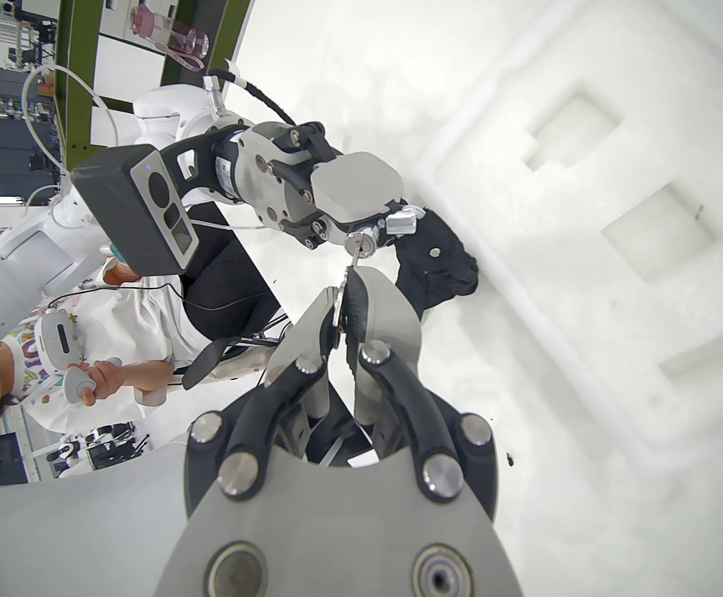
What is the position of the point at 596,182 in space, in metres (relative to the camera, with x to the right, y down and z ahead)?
(0.169, -0.073, 0.171)

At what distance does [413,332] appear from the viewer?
4.04 inches

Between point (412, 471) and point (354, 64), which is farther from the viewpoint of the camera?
point (354, 64)

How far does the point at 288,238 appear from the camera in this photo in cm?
43.5

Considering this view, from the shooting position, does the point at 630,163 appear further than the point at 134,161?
Yes

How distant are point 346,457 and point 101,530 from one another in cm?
63.7

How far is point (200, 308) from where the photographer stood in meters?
0.698

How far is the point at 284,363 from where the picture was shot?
90 millimetres

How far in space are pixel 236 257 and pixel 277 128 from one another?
51.7 cm

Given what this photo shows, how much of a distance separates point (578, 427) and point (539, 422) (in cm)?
3.3

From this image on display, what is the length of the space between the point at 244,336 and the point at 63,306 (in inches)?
17.96

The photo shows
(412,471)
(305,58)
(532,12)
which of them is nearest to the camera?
(412,471)

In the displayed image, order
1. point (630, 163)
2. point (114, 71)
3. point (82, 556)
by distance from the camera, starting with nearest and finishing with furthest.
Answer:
point (630, 163)
point (82, 556)
point (114, 71)

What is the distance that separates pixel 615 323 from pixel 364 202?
19.7 centimetres

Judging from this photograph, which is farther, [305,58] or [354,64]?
[305,58]

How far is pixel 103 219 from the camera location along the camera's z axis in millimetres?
129

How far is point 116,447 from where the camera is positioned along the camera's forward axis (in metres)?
3.273

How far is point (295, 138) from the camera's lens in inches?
6.27

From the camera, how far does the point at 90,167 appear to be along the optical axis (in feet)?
0.373

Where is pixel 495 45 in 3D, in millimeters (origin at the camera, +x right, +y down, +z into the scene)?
(124, -205, 210)

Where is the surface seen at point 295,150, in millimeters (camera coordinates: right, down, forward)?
(-34, -86, 167)

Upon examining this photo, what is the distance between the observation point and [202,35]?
775 mm

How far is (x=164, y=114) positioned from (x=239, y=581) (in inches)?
12.04
